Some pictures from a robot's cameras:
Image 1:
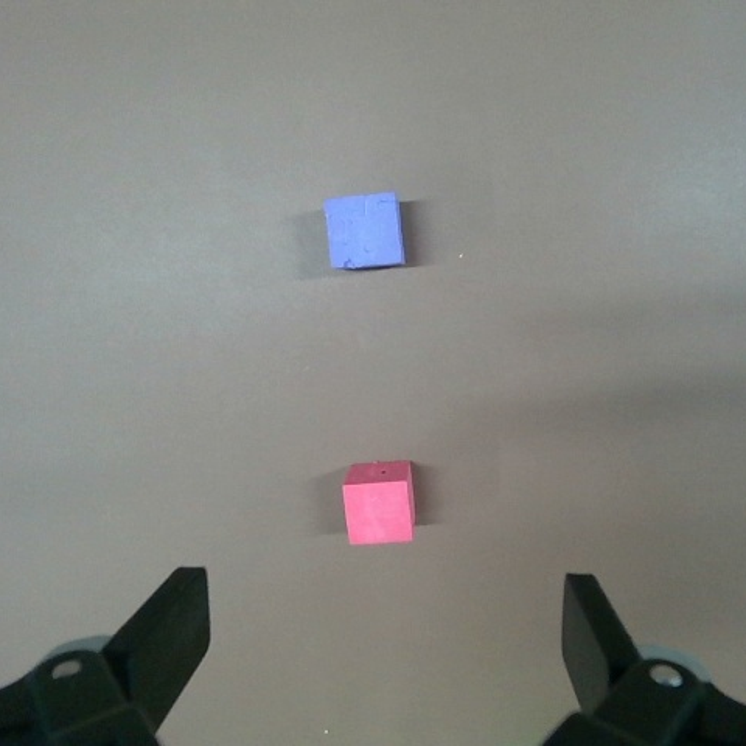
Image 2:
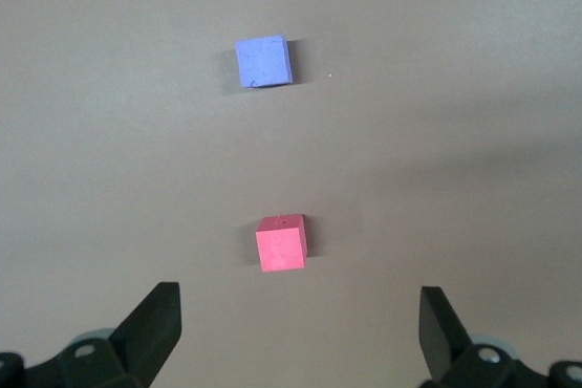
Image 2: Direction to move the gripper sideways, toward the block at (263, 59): left.
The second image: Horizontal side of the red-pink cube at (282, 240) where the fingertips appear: right
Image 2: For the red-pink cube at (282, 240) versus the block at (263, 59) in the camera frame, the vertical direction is down.
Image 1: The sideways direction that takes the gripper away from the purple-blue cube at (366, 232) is right.
